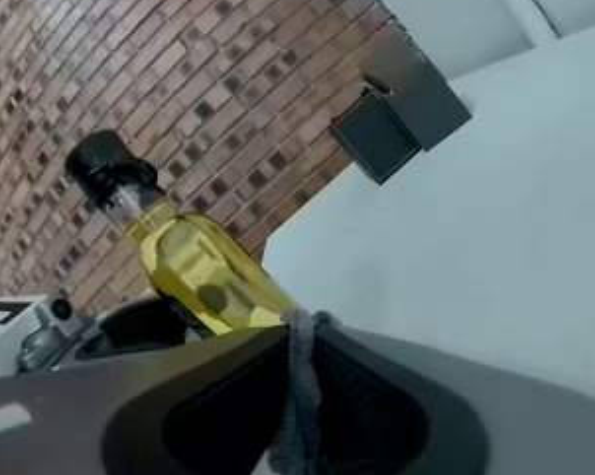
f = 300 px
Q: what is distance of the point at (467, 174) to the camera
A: 255 millimetres.
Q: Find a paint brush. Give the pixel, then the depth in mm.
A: I don't see any paint brush in this image.
